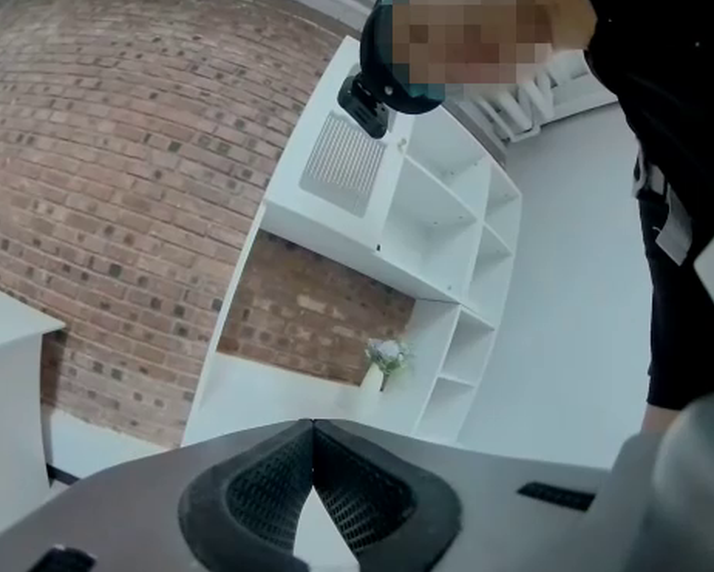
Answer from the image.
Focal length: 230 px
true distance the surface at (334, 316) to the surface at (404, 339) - 30.9 cm
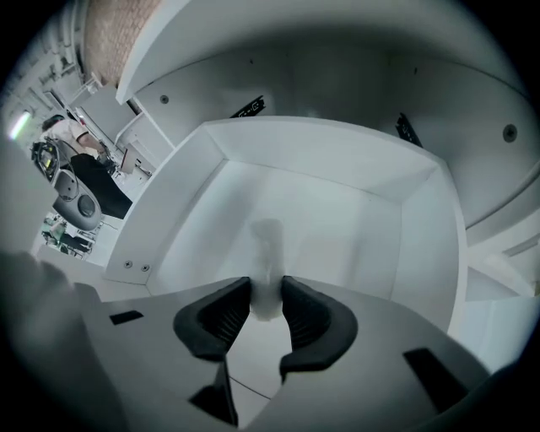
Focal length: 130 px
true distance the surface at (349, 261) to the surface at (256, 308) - 22.5 cm
